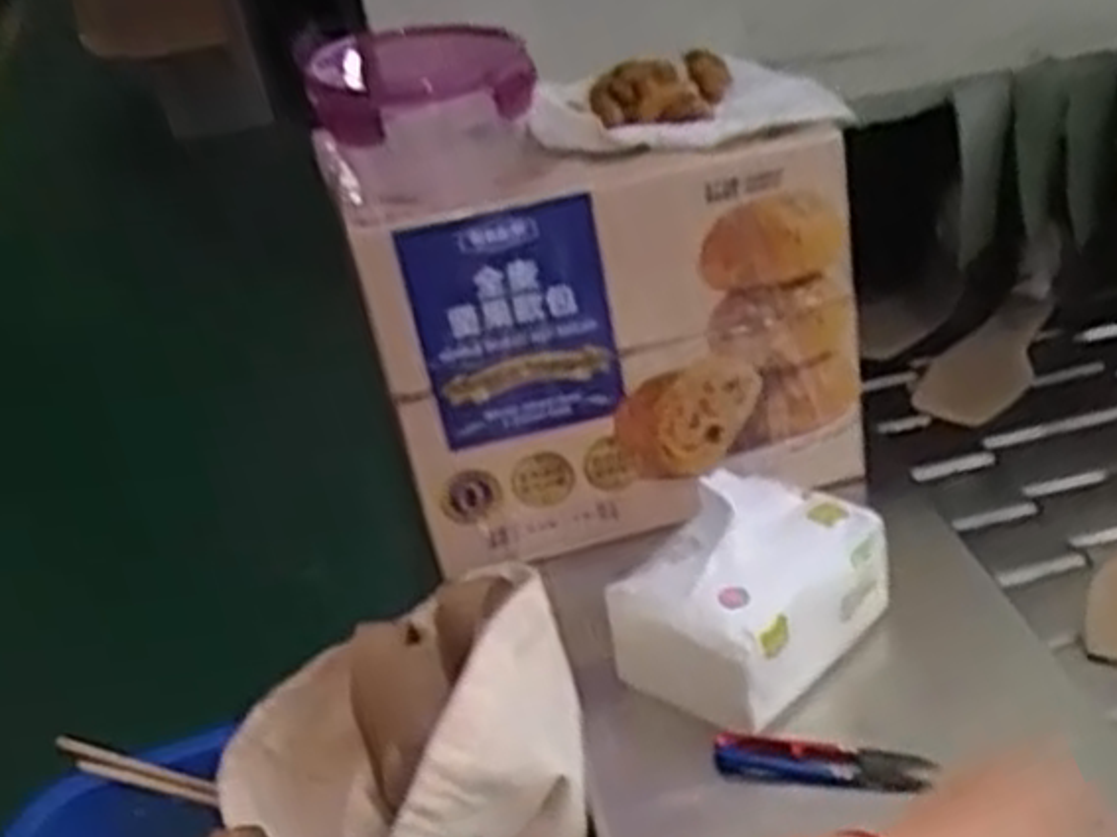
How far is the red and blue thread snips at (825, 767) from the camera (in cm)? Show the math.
Edges: (711, 754), (938, 774)
Real size ≈ 10.8 cm
Apparent size = √((938 - 711)² + (774 - 754)²) = 228 px
Focal length ≈ 1380 px
Distance = focal length · real size / apparent size = 1380 · 10.8 / 228 = 65.4 cm
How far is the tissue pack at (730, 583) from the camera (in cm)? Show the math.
Edges: (835, 496), (660, 701)
Real size ≈ 13.7 cm
Apparent size = √((835 - 660)² + (701 - 496)²) = 270 px
Distance = focal length · real size / apparent size = 1380 · 13.7 / 270 = 70.0 cm
